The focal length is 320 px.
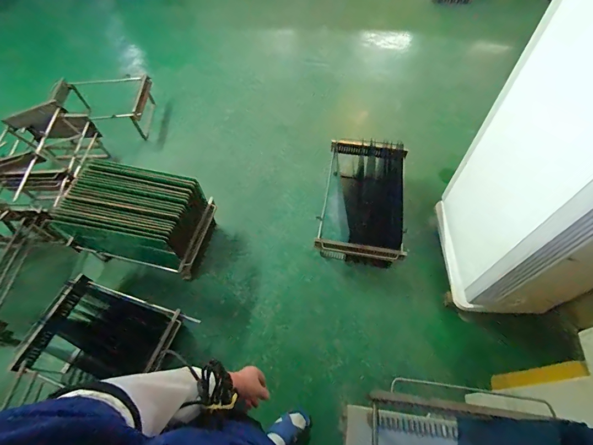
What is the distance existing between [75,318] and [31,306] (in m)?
0.356

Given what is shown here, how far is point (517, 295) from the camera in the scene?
142.0 centimetres

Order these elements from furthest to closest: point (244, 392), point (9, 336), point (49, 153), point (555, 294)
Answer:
point (49, 153) > point (9, 336) > point (555, 294) > point (244, 392)

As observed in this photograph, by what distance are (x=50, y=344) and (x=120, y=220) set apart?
62.2 centimetres

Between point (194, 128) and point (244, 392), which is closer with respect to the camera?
point (244, 392)

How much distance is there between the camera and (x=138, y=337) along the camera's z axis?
158.1cm

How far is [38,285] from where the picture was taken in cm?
164.0

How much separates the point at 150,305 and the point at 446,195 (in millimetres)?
1575

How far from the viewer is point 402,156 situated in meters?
1.771

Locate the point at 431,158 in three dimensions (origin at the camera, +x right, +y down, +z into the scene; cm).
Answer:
(114.8, -54.2, 271.8)

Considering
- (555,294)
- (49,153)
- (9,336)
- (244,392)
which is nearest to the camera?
(244,392)

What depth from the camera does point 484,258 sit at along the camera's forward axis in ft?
4.682

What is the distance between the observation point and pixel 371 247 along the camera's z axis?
1.570m

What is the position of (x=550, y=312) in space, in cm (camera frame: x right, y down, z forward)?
(112.1, 39.8, 140.8)

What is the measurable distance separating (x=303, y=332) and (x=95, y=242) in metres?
1.192

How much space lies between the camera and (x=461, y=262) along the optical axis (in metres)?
1.560

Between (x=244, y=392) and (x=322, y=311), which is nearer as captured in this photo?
(x=244, y=392)

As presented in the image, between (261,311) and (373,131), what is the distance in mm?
1763

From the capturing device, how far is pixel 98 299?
4.993ft

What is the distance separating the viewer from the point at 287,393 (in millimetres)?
1407

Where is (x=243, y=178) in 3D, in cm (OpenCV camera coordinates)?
(-32.3, -27.2, 195.5)

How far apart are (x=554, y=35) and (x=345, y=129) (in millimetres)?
1608

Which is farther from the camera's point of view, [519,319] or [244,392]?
[519,319]
